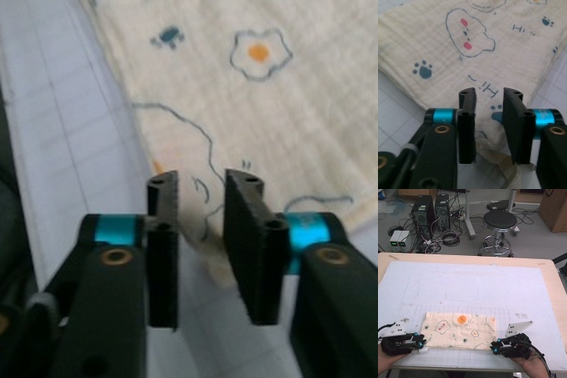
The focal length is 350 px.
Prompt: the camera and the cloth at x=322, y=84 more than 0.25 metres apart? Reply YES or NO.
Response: NO

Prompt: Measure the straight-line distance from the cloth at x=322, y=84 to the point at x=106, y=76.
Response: 0.102 metres

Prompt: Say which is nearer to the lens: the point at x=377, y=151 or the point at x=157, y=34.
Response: The point at x=377, y=151

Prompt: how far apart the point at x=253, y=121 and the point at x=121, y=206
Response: 0.064 metres

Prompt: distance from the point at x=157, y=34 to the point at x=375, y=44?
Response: 0.103 metres

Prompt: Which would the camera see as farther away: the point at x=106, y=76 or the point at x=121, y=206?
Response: The point at x=106, y=76

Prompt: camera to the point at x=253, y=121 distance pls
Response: 0.145 metres

